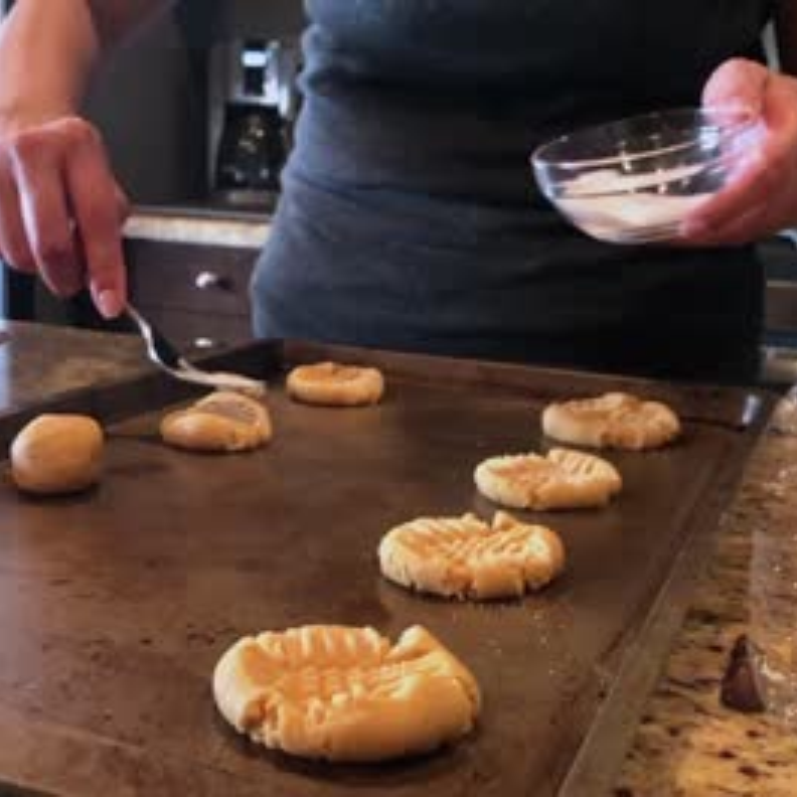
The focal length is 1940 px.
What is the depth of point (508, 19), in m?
1.04
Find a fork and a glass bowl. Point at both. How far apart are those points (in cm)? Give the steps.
Fork: pixel (182, 363), depth ≈ 103.6 cm
Glass bowl: pixel (641, 170), depth ≈ 98.8 cm
Gap in the image plane ≈ 25.7 cm
Depth gap = 103.6 - 98.8 = 4.8 cm
Straight-line distance = sqrt(gap in the image plane^2 + depth gap^2) = sqrt(25.7^2 + 4.8^2) = 26.1 cm
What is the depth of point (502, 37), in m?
1.04
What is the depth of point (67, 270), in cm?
93.8
